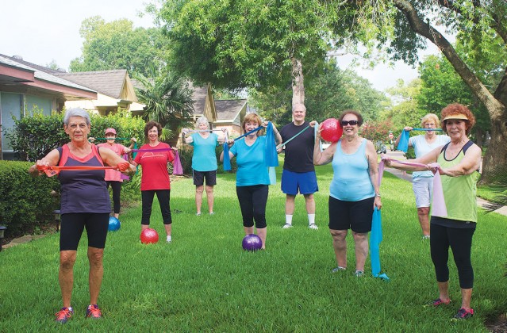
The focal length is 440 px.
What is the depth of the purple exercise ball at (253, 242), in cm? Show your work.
Endpoints: (241, 242), (262, 242)
Physical span ~ 30.3 cm
Apparent span = 262 - 241 = 21 px
Distance from the camera = focal length * physical span / apparent span = 440 * 30.3 / 21 = 634.9 cm
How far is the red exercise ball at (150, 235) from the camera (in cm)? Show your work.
Endpoints: (139, 236), (158, 236)
Physical span ~ 30.9 cm
Apparent span = 158 - 139 = 19 px
Distance from the camera = focal length * physical span / apparent span = 440 * 30.9 / 19 = 715.6 cm
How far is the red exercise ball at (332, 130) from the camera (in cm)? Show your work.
Endpoints: (331, 117), (331, 143)
Physical span ~ 30.1 cm
Apparent span = 143 - 117 = 26 px
Distance from the camera = focal length * physical span / apparent span = 440 * 30.1 / 26 = 509.4 cm
